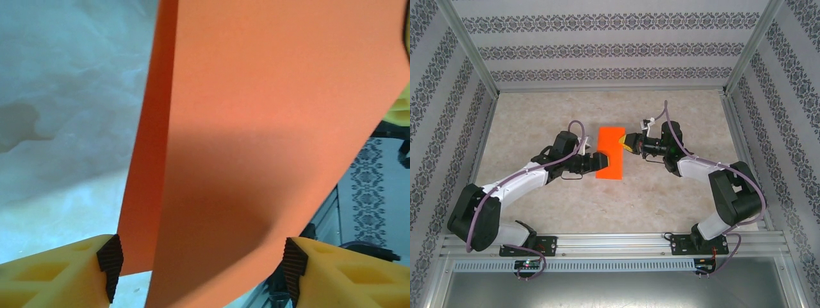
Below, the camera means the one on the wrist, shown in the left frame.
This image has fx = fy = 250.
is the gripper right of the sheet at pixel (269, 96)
No
